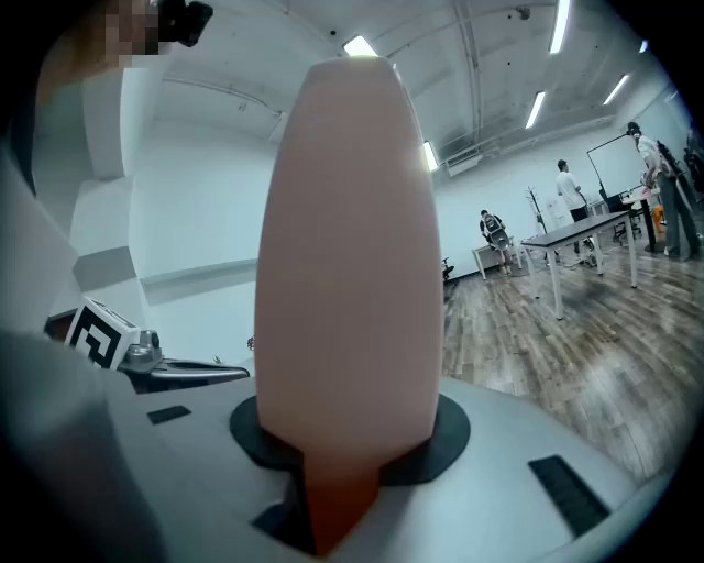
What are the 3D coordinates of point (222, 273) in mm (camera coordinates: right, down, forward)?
(-1041, -60, 1146)

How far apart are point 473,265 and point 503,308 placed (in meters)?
2.623

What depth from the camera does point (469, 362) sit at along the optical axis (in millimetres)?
1243

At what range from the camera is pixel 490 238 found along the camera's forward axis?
2.726m

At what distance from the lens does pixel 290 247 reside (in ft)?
0.172

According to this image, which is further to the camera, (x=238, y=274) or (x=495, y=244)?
(x=495, y=244)

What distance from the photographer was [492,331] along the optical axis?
147.5 centimetres

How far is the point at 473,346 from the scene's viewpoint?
55.58 inches

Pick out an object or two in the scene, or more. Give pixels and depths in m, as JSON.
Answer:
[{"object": "folder", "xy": [347, 253], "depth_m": 0.052}]

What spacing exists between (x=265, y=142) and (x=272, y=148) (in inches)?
5.33

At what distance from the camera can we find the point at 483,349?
130.5 cm

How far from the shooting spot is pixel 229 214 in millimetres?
1147

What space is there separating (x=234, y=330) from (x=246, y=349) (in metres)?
0.174

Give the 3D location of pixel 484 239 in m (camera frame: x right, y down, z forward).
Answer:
(3.487, -1.089, 3.605)

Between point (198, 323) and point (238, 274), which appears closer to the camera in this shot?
point (198, 323)

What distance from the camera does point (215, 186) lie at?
108.2 centimetres

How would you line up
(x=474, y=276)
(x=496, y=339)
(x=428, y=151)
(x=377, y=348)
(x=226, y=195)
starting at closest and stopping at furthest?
(x=377, y=348) < (x=226, y=195) < (x=496, y=339) < (x=428, y=151) < (x=474, y=276)

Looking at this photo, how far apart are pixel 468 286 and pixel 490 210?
2.135 m
